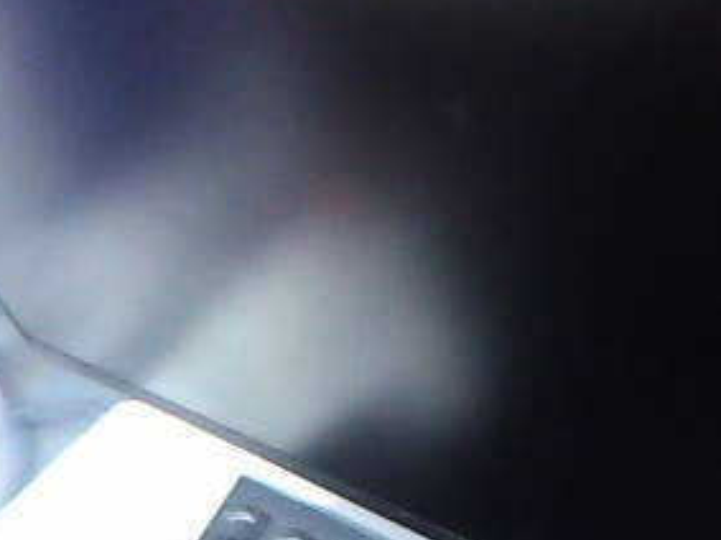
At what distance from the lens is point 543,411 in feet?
0.831

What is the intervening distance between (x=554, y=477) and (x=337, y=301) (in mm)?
67

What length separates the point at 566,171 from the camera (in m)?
0.192

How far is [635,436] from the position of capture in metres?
0.235

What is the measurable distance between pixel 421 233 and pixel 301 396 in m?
0.119

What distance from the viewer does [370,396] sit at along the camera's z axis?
30.9 cm

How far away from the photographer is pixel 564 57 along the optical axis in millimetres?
175

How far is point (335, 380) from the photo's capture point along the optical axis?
0.318 meters

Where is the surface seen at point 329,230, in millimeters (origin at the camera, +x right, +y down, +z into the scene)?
(-7, -9, 261)

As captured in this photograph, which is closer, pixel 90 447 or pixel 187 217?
pixel 187 217

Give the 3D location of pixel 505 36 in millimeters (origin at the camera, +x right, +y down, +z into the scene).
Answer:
(22, -36, 181)

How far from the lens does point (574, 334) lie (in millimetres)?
225

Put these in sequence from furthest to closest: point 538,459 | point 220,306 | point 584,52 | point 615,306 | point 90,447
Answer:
1. point 90,447
2. point 220,306
3. point 538,459
4. point 615,306
5. point 584,52

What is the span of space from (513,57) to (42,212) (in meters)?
0.232

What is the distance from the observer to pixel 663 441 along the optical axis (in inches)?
9.01

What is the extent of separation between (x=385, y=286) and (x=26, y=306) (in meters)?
0.248

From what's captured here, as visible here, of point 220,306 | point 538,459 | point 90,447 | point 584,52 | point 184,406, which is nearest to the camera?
point 584,52

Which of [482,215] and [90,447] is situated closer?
[482,215]

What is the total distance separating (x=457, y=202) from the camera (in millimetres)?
220

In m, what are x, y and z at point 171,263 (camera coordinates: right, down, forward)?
(-0.053, -0.002, 0.336)

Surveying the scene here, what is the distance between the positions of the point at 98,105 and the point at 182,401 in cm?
15.6

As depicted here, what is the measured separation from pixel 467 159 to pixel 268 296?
0.368ft

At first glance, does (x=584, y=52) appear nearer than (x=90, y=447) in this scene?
Yes
